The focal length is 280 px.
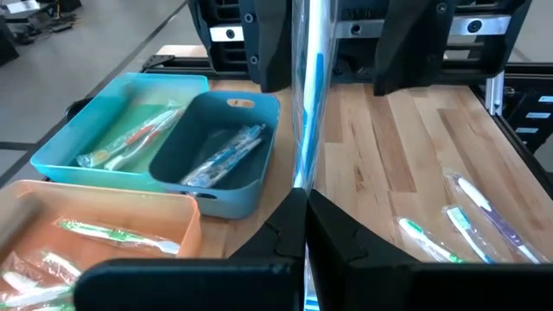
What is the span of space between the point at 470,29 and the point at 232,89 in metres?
0.521

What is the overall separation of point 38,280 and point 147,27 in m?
3.701

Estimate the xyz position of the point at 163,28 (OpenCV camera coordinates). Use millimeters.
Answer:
(-1345, -1513, 3263)

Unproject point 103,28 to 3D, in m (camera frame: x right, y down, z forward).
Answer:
(-2.128, -1.576, 3.365)

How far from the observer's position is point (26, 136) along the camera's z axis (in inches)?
75.12

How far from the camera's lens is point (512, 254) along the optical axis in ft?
1.088

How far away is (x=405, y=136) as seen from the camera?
49.4 centimetres

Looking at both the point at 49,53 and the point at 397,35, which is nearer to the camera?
the point at 397,35

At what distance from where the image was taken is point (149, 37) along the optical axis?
309.8 cm

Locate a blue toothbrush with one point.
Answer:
(303,120)

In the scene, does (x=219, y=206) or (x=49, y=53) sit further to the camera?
(x=49, y=53)

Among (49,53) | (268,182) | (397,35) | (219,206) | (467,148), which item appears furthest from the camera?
(49,53)

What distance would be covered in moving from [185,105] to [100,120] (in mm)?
152

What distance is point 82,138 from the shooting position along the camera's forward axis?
1.525 ft

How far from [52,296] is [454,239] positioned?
0.470 metres

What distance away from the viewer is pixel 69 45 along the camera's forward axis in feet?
9.988

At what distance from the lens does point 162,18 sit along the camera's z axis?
350.0 centimetres

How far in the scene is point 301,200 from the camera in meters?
0.092
